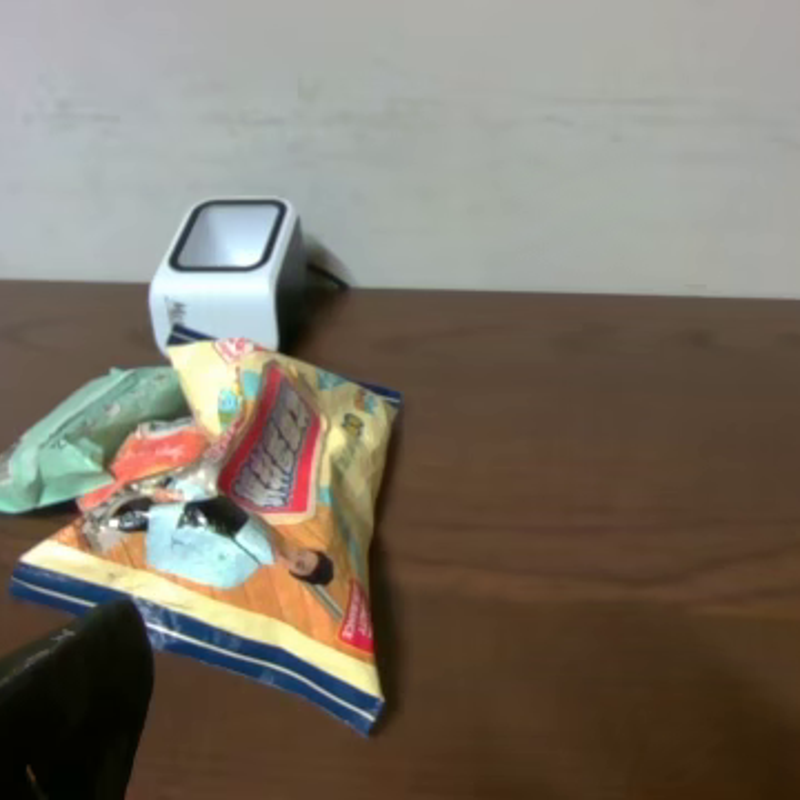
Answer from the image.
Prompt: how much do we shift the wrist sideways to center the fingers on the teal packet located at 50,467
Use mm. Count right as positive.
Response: -222

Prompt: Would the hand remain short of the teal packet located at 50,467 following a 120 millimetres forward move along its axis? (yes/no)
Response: yes

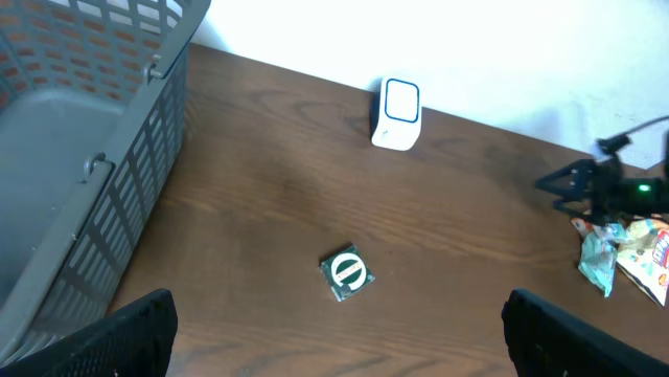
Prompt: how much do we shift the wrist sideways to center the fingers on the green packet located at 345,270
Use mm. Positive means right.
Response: +13

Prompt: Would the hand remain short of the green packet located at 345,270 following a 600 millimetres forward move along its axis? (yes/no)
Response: no

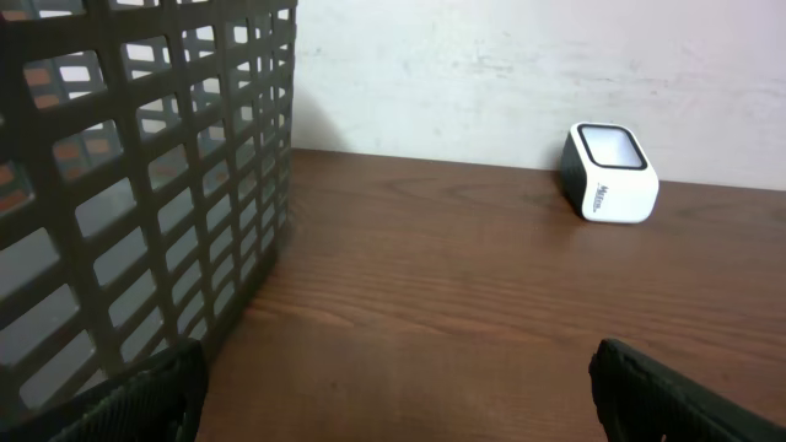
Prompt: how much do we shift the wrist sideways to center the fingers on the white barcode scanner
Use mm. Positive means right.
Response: +247

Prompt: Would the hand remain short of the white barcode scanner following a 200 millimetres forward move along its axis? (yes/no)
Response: yes

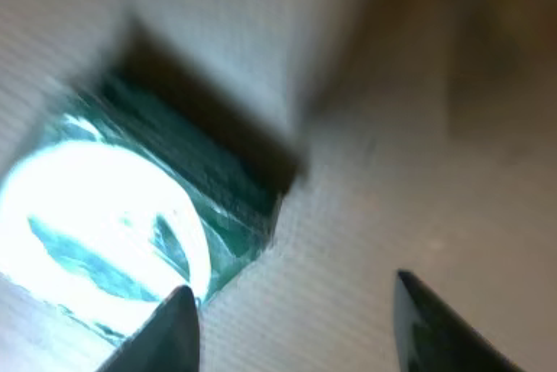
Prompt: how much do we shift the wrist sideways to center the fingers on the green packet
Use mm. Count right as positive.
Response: -44

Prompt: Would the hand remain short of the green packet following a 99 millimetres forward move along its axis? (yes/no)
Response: no

